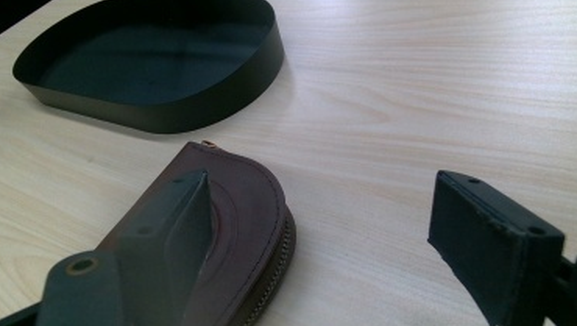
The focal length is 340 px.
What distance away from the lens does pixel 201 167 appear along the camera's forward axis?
178mm

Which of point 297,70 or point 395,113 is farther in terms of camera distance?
point 297,70

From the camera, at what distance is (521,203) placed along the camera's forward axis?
161mm

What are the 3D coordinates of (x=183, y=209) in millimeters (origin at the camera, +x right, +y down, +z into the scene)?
(-24, 11, 79)

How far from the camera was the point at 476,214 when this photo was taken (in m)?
0.08

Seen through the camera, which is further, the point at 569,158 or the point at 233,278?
the point at 569,158

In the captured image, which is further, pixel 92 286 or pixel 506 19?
pixel 506 19

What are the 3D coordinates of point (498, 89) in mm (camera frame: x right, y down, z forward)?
(130, -45, 209)

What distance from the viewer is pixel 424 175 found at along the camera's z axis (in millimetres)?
184

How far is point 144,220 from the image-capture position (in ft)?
0.23

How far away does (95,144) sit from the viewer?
10.72 inches

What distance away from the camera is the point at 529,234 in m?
0.06

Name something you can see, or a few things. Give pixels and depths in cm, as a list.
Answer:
- pouch (244,209): 15.6 cm

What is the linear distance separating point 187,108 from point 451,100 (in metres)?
0.17

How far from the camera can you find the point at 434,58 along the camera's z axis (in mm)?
241

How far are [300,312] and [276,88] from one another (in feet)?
0.55

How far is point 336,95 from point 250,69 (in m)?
0.06

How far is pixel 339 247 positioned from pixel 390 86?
0.405 feet
